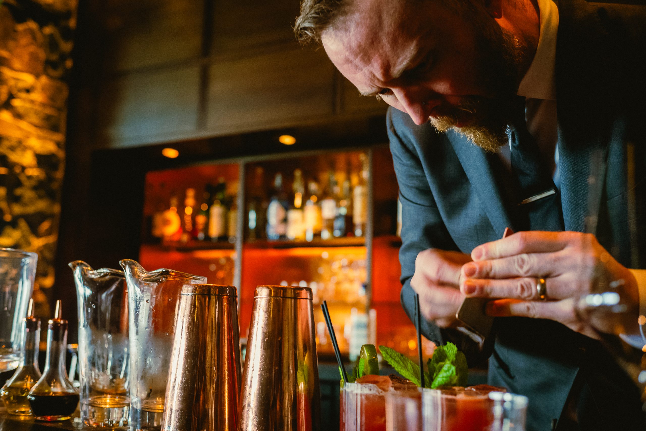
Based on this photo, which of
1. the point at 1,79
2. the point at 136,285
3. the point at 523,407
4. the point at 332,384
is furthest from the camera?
the point at 1,79

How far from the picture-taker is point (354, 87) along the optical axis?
2.56 m

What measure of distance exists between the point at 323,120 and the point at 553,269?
2004mm

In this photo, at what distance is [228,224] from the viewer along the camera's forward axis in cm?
323

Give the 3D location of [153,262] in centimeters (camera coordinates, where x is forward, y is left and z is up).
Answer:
(343, 113, -31)

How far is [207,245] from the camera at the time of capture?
3172 millimetres

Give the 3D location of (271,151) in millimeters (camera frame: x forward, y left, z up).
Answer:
(3039, 306, 378)

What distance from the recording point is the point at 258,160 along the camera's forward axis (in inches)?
120

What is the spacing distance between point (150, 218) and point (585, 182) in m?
2.98

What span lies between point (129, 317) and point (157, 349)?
84 mm

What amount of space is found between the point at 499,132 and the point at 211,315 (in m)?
0.74

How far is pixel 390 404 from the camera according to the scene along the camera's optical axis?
584 mm

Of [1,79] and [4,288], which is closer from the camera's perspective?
[4,288]

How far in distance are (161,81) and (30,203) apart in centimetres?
109

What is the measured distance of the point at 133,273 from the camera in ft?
2.66

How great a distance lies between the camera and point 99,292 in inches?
35.9

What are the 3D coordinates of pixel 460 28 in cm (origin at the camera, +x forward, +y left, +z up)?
(103, -28, 37)

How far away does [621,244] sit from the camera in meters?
0.59

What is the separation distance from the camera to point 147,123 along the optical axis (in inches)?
123

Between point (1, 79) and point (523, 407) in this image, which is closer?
point (523, 407)

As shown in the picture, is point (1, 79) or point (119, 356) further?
point (1, 79)

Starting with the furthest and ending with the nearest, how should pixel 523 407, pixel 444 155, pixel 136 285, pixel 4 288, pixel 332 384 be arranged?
pixel 332 384, pixel 444 155, pixel 4 288, pixel 136 285, pixel 523 407

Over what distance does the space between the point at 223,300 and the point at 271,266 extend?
92.7 inches
